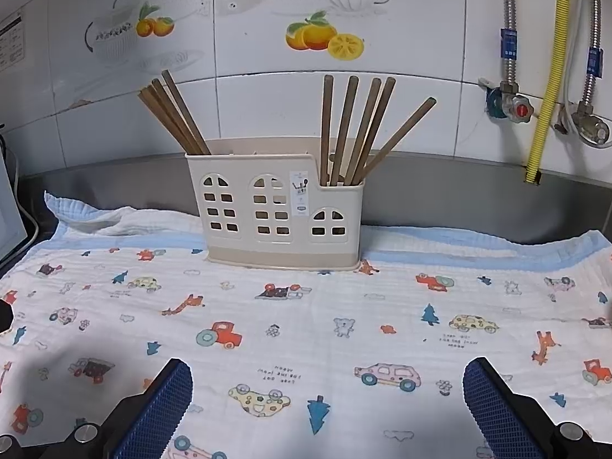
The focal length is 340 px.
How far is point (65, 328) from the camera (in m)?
0.305
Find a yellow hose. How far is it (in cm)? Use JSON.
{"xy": [561, 23], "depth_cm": 26.4}
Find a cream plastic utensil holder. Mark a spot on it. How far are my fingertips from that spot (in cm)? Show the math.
Where the fingertips would meet: at (327, 360), depth ≈ 12.9 cm
Cream plastic utensil holder: at (263, 203), depth ≈ 35.7 cm
Ahead = object depth − fingertip depth = 35.7 − 12.9 = 22.8 cm
Right of the fingertips ≈ -6.7 cm
Down from the fingertips ≈ -10.4 cm
Distance = √(ahead² + right² + down²) = √(22.8² + (-6.7)² + (-10.4)²) = 25.9 cm
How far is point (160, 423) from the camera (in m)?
0.082
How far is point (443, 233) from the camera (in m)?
0.460
